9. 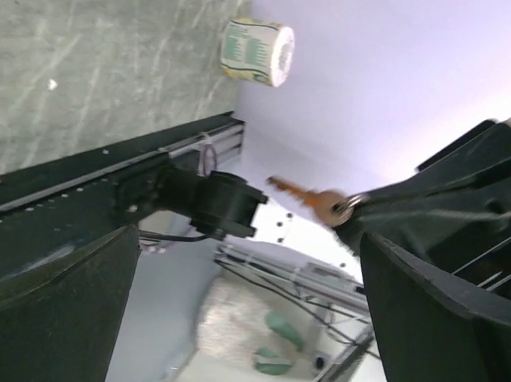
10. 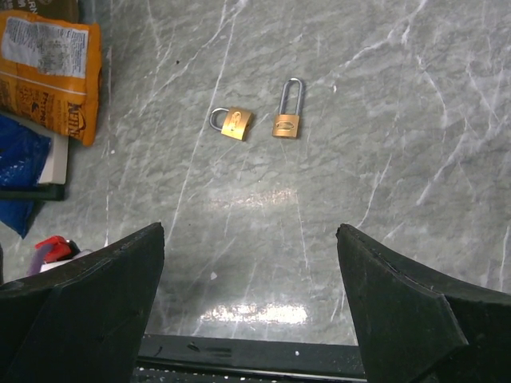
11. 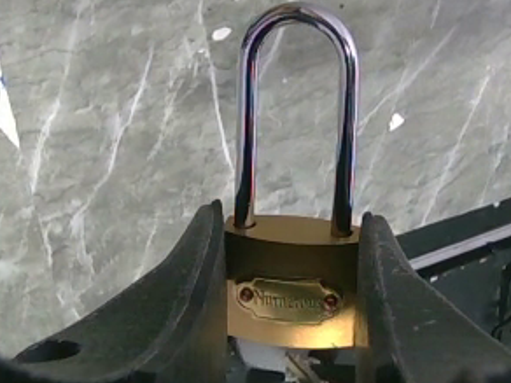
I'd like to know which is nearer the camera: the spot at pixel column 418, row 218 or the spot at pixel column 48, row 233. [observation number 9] The spot at pixel column 418, row 218.
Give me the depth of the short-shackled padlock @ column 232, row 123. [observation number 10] 38.7 cm.
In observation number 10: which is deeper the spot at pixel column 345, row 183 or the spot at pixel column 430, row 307 The spot at pixel column 345, row 183.
